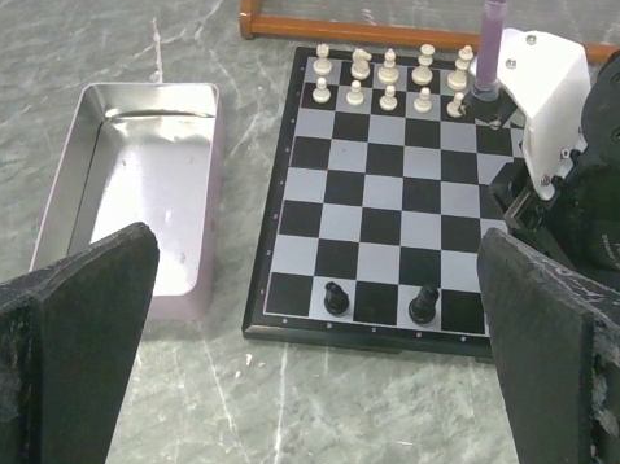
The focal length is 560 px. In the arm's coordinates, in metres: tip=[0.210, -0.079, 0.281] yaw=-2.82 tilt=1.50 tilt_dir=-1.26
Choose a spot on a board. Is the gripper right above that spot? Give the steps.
Board: at (379, 211)
Spot straight below the gripper: (309, 429)
Offset right in the picture ~ 0.051 m
Offset up in the picture ~ 0.158 m
Picture right, in the arm's axes = (cos(yaw), sin(yaw)) = (cos(-2.82), sin(-2.82)) = (-0.949, -0.316)
Picture up, in the arm's axes = (-sin(yaw), cos(yaw)) = (0.316, -0.949)
Move = offset right * picture right + offset up * picture up = 0.051 * (-0.949, -0.316) + 0.158 * (0.316, -0.949) = (0.002, -0.166) m
Target = tip + move = (0.210, -0.079) + (0.002, -0.166) = (0.212, -0.245) m
Length of the move = sqrt(0.002**2 + (-0.166)**2) = 0.166 m
Lined up (within 0.02 m)? 0.166 >= 0.02, so no
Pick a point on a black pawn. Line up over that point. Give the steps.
Black pawn: at (422, 307)
Spot straight below the gripper: (309, 429)
Offset right in the picture ~ 0.076 m
Offset up in the picture ~ 0.074 m
Picture right, in the arm's axes = (cos(yaw), sin(yaw)) = (cos(-2.82), sin(-2.82)) = (-0.949, -0.316)
Picture up, in the arm's axes = (-sin(yaw), cos(yaw)) = (0.316, -0.949)
Move = offset right * picture right + offset up * picture up = 0.076 * (-0.949, -0.316) + 0.074 * (0.316, -0.949) = (-0.049, -0.094) m
Target = tip + move = (0.210, -0.079) + (-0.049, -0.094) = (0.161, -0.173) m
Length of the move = sqrt((-0.049)**2 + (-0.094)**2) = 0.106 m
Lined up already (within 0.02 m)? 0.106 >= 0.02, so no
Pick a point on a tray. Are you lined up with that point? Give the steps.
Tray: at (139, 166)
Spot straight below the gripper: (309, 429)
Offset right in the picture ~ -0.155 m
Offset up in the picture ~ 0.208 m
Picture right, in the arm's axes = (cos(yaw), sin(yaw)) = (cos(-2.82), sin(-2.82)) = (-0.949, -0.316)
Picture up, in the arm's axes = (-sin(yaw), cos(yaw)) = (0.316, -0.949)
Move = offset right * picture right + offset up * picture up = -0.155 * (-0.949, -0.316) + 0.208 * (0.316, -0.949) = (0.213, -0.148) m
Target = tip + move = (0.210, -0.079) + (0.213, -0.148) = (0.423, -0.227) m
Length of the move = sqrt(0.213**2 + (-0.148)**2) = 0.259 m
Lined up (within 0.02 m)? 0.259 >= 0.02, so no
